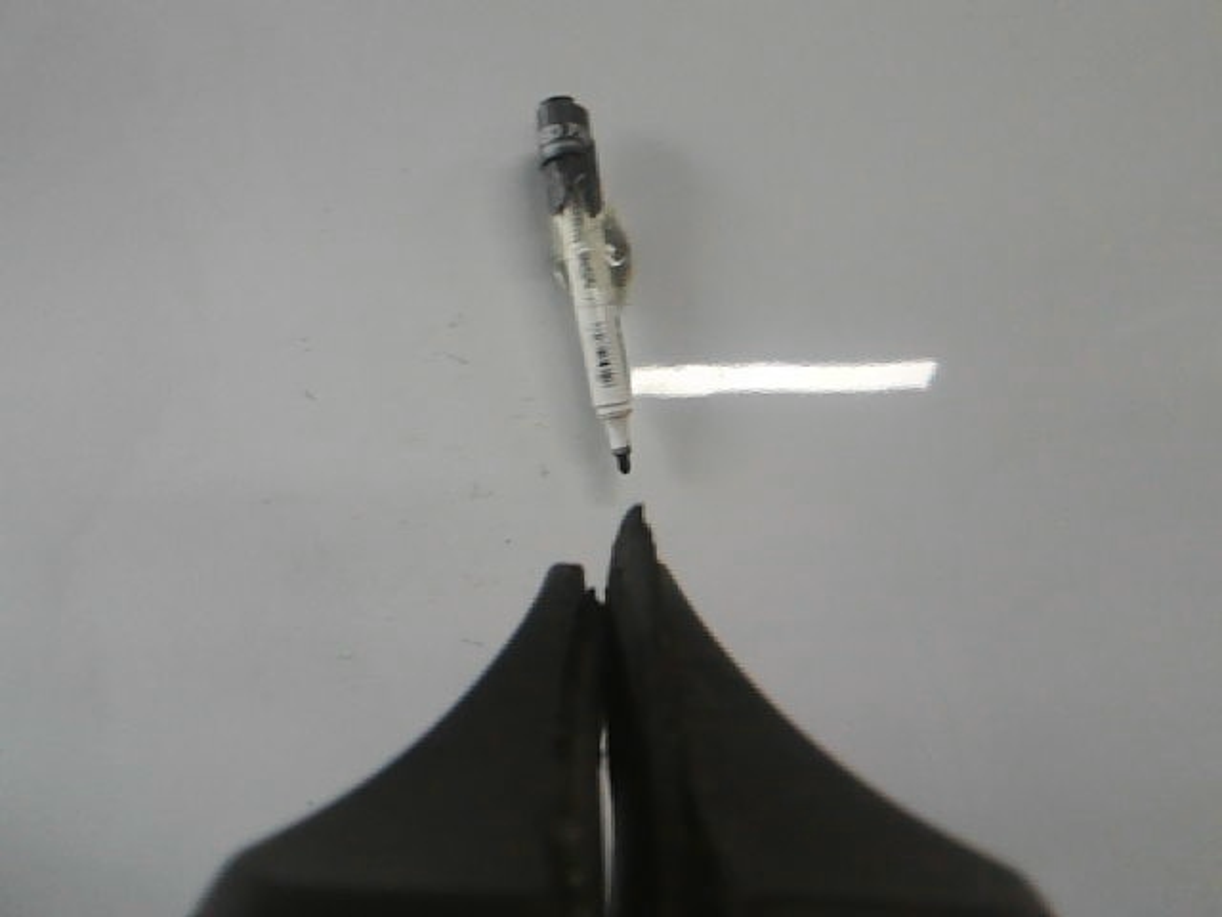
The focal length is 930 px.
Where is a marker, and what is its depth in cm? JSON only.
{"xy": [587, 237], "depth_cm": 33.2}
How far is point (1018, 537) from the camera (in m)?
0.364
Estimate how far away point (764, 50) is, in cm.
35.7
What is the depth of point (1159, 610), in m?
0.368
